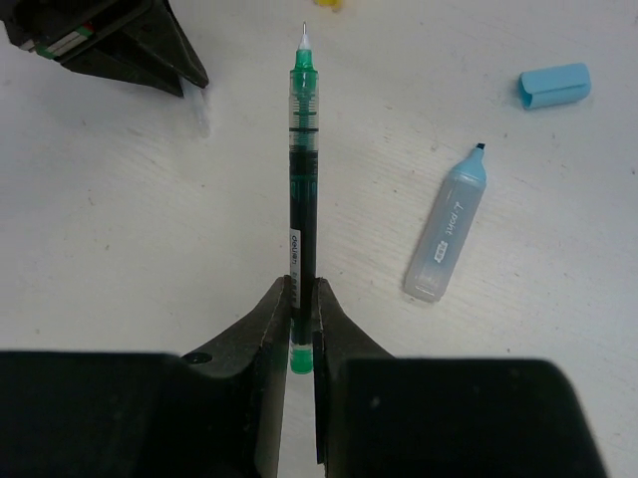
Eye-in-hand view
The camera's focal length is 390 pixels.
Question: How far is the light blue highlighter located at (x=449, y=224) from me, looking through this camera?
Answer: 22.8 cm.

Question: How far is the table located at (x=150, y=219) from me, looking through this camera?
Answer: 25.0 cm.

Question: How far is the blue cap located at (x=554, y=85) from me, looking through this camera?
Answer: 24.0 cm.

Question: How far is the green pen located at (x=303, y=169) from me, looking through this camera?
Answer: 12.6 cm.

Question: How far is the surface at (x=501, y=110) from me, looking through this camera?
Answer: 25.4 cm.

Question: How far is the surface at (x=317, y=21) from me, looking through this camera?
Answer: 27.1 cm.

